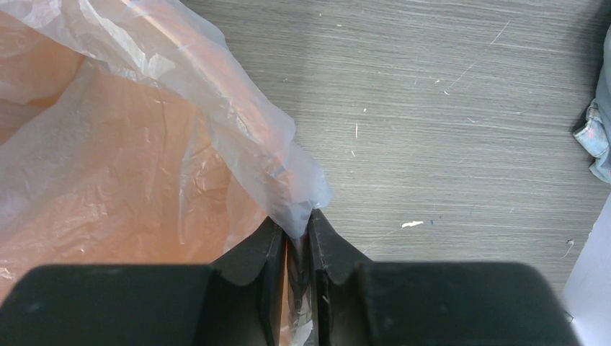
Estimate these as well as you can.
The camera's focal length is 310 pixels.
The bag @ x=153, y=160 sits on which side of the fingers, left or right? left
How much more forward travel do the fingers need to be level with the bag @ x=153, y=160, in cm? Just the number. 12.4
